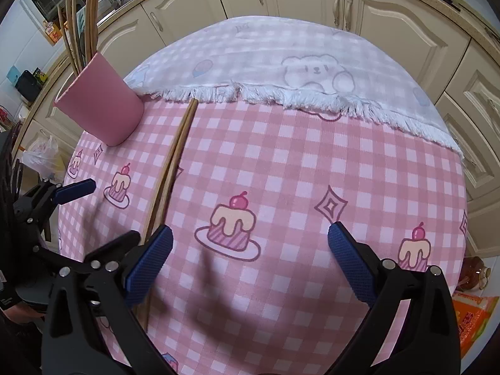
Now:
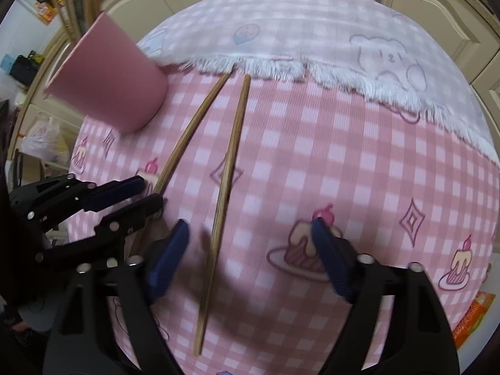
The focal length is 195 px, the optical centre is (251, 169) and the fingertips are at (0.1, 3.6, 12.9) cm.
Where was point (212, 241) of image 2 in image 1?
[154, 220]
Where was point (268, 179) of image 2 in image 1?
[199, 174]
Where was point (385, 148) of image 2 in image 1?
[298, 144]
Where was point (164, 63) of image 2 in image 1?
[141, 93]
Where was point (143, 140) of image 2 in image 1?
[122, 150]
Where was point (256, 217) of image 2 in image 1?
[188, 202]
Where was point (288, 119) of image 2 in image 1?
[218, 130]
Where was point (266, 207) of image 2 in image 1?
[195, 195]
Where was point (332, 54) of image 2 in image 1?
[261, 77]
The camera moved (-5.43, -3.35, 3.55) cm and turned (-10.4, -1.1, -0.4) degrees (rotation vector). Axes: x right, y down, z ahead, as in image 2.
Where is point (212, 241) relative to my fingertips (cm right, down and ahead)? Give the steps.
Same point in image 1: (154, 220)
Lens distortion: significant, but it mostly cancels in the depth
Without the rotation = (154, 220) rotated by (10.4, 1.1, 0.4) degrees = (161, 183)
Shift in y = 183 - 241 = -58 px
Pixels from centre = 183 - 169 = 14 px
Depth = (focal length * move down - pixels from centre * move ahead) / shift = (195 * (-3.35) - 14 * 3.55) / (-58) = (-653.25 - 49.7) / (-58) = -702.95 / (-58) = 12.1 cm
Right of the camera: about -2.5 cm
Down from the camera: about 4.7 cm
Offset = (right, down, depth) - fingertips = (-2.5, 4.7, 12.1) - (0.1, 3.6, 12.9) = (-2.6, 1.1, -0.8) cm
Between the fingers? maybe
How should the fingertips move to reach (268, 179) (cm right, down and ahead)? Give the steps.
Same point in image 1: (199, 174)
Lens distortion: small
Without the rotation = (199, 174) rotated by (10.4, 1.1, 0.4) degrees = (202, 138)
Shift in x = 202 - 268 = -66 px
Pixels from centre = 202 - 251 = -49 px
Depth = (focal length * move right - pixels from centre * move ahead) / shift = (195 * (-5.43) - (-49) * 3.55) / (-66) = (-1058.85 - (-173.95)) / (-66) = -884.9 / (-66) = 13.4 cm
Right of the camera = (x - centre x) * depth / focal length = (268 - 251) * 13.4 / 195 = 1.2 cm
Down from the camera = (y - centre y) * depth / focal length = (179 - 169) * 13.4 / 195 = 0.7 cm
Offset = (right, down, depth) - fingertips = (1.2, 0.7, 13.4) - (0.1, 3.6, 12.9) = (1.1, -2.9, 0.5) cm
Between the fingers? no
